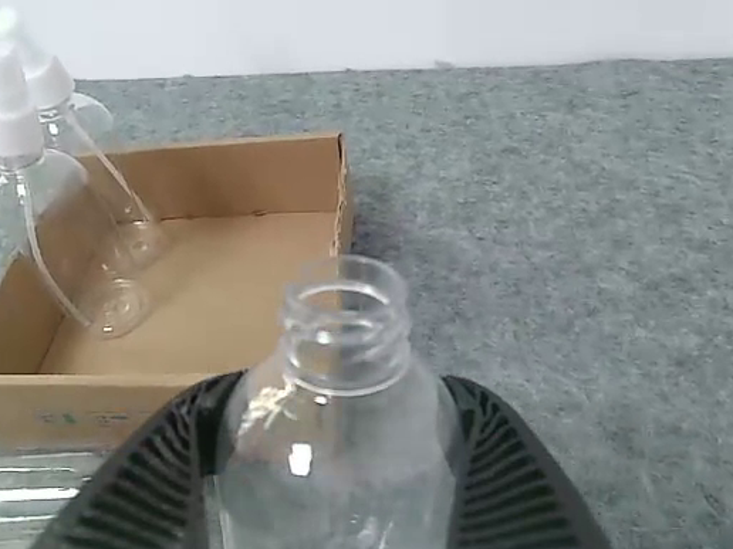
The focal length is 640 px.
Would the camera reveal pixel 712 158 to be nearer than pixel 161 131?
Yes

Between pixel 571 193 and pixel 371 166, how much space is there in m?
0.123

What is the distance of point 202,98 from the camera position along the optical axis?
500 mm

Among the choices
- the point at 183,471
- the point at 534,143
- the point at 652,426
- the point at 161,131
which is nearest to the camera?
the point at 183,471

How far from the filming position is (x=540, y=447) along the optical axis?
100mm

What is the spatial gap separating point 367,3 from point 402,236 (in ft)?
0.674

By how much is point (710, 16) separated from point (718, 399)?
0.961 ft

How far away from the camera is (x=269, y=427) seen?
0.104m

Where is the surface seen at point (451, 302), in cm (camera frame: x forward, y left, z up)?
(32.7, -4.3, -1.4)

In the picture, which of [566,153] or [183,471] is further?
[566,153]

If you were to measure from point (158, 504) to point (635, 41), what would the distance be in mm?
471

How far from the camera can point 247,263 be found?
0.368m

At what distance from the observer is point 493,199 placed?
37.5 centimetres

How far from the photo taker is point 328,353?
102 millimetres

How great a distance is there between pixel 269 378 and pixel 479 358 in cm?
20.7

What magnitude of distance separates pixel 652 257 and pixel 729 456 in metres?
0.109

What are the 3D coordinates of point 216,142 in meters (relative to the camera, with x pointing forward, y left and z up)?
(0.356, 0.084, 0.074)

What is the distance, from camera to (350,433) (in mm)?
101

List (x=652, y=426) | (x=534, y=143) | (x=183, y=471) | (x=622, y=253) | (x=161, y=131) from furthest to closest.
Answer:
(x=161, y=131)
(x=534, y=143)
(x=622, y=253)
(x=652, y=426)
(x=183, y=471)

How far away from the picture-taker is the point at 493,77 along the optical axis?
0.459 metres

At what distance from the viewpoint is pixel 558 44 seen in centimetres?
46.4

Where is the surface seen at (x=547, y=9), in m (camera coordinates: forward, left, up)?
(0.450, -0.127, 0.187)

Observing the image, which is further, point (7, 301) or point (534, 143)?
point (534, 143)
